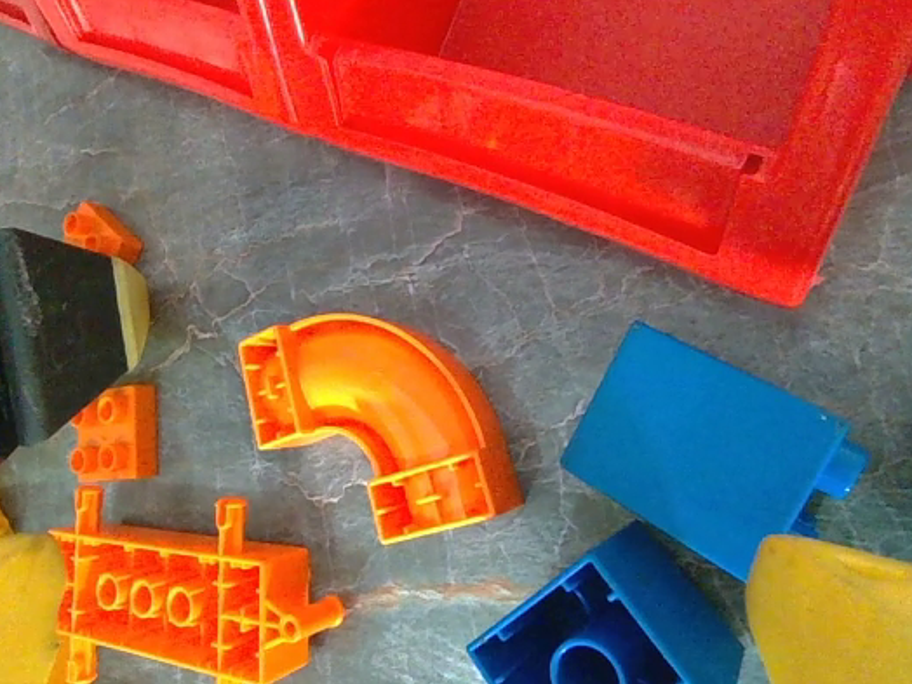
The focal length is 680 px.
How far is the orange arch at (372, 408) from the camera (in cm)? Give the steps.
True span ≈ 5.9 cm
Edge pixels: (348, 314), (406, 538)
Span in the image = √((406 - 348)² + (538 - 314)²) = 231 px
Distance from the camera = focal length · true span / span in the image = 680 · 5.9 / 231 = 17.4 cm
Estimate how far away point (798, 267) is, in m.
0.11
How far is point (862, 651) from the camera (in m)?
0.07
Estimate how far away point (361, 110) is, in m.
0.16
